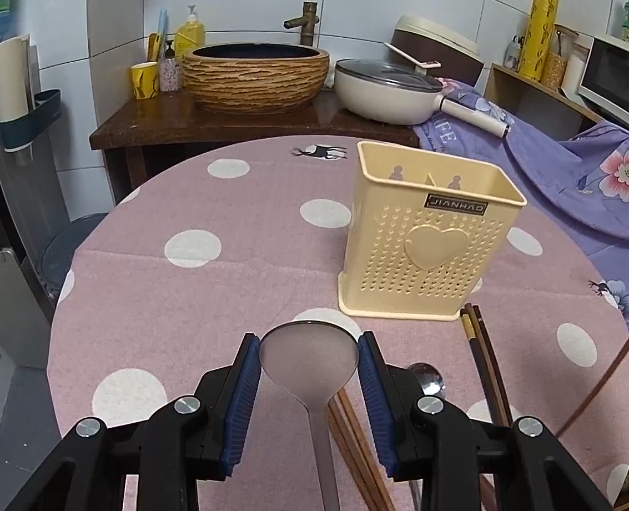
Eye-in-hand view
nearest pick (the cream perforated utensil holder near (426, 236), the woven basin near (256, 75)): The cream perforated utensil holder
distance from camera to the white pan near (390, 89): 69.8 centimeters
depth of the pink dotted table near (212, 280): 35.3 centimeters
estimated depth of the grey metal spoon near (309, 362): 12.8 centimeters
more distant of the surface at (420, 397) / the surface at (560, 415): The surface at (560, 415)
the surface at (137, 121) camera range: 70.5 centimeters
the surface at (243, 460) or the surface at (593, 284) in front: The surface at (243, 460)
